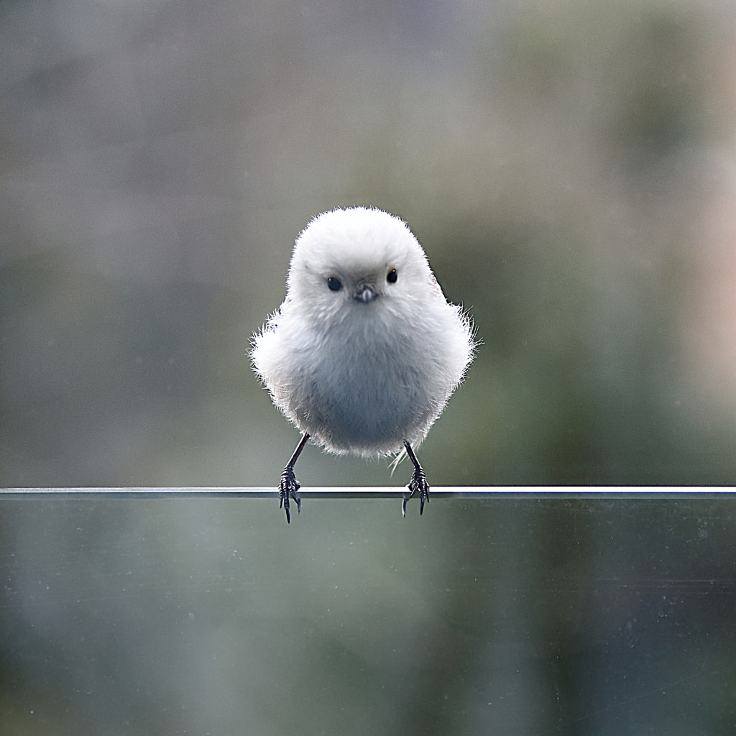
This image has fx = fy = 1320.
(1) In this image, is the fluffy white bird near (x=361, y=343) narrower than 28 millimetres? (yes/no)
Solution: no
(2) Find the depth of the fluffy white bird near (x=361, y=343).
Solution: roughly 30.8 centimetres
